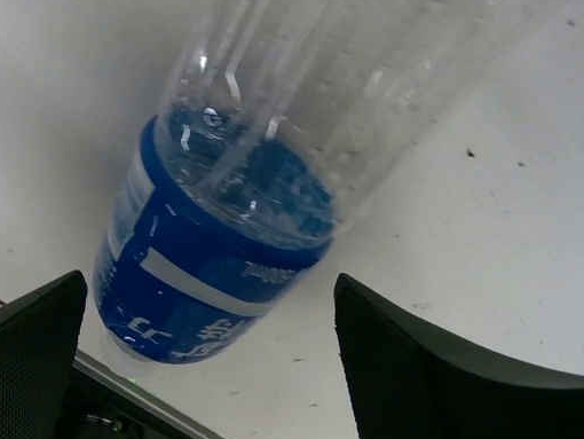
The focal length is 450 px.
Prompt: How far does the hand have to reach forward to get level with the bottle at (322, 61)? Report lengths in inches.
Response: 1.9 inches

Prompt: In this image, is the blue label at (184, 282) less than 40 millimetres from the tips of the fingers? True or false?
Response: True

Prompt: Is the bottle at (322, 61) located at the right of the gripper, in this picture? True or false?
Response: True

